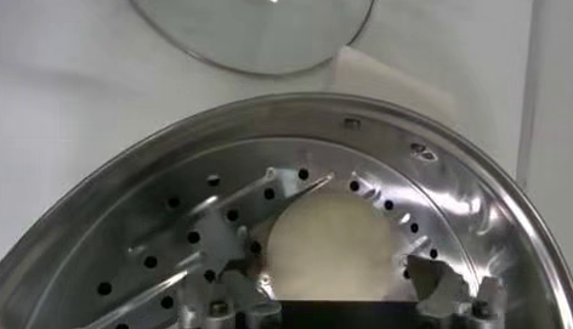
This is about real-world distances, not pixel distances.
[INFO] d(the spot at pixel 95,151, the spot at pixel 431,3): 402 millimetres
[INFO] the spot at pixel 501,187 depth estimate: 230 millimetres
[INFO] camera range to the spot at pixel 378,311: 158 millimetres
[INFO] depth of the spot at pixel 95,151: 349 millimetres
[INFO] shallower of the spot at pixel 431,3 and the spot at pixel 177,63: the spot at pixel 177,63
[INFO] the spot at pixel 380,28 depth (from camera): 443 millimetres
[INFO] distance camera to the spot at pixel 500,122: 476 millimetres
